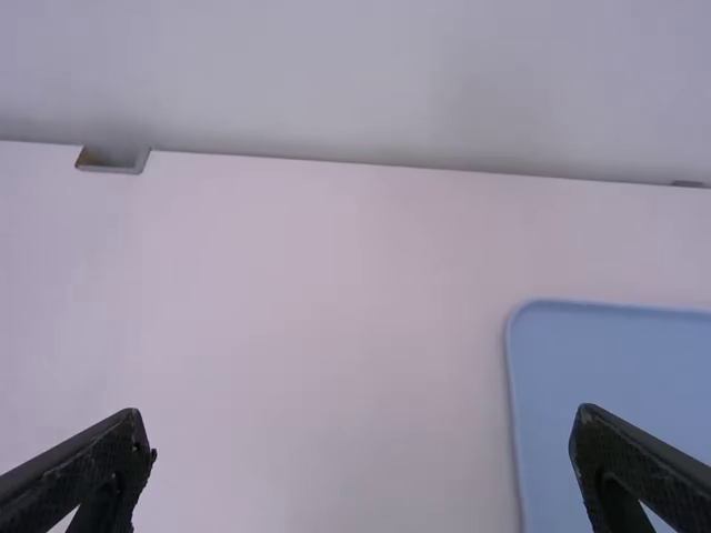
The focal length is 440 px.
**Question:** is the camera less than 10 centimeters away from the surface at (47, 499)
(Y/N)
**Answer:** Y

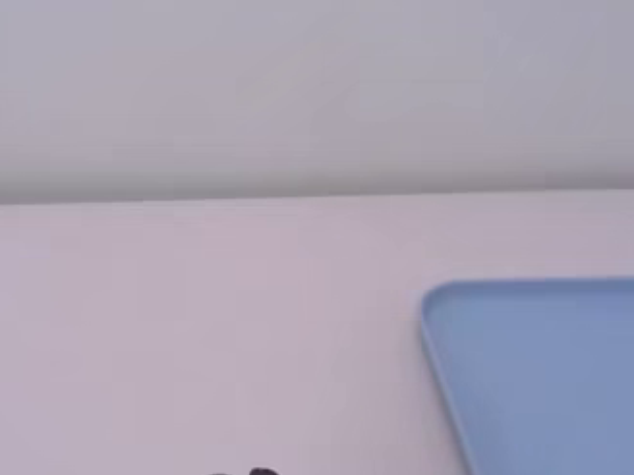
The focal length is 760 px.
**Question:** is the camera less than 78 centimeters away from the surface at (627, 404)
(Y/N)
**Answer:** Y

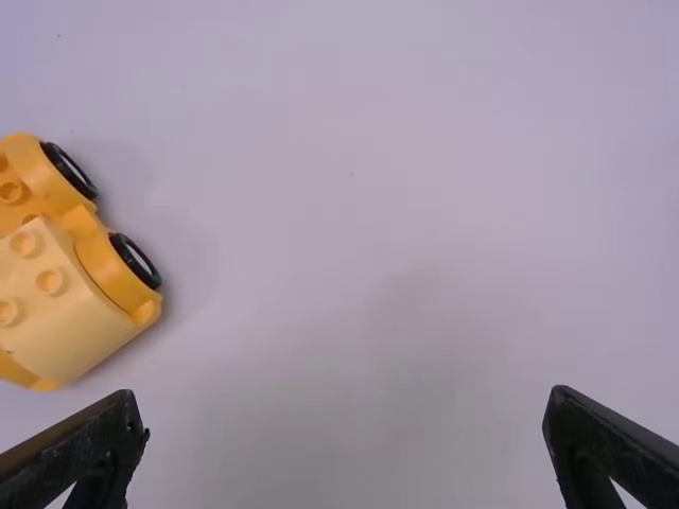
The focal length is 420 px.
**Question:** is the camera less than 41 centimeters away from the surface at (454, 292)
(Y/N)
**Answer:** Y

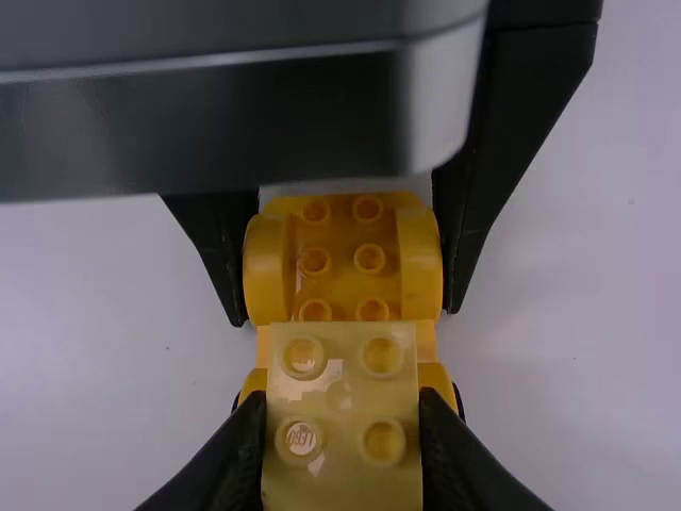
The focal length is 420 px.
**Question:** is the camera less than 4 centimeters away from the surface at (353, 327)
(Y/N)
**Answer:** N

